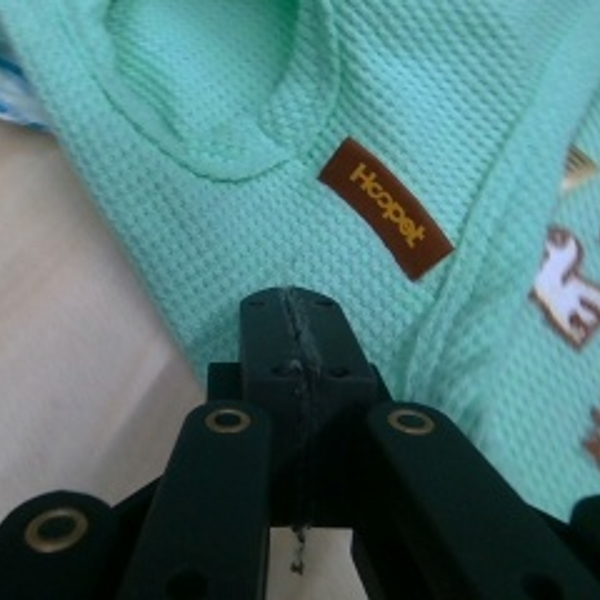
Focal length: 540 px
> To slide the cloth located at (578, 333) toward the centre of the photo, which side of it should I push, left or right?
right
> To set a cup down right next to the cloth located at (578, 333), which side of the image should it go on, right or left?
right
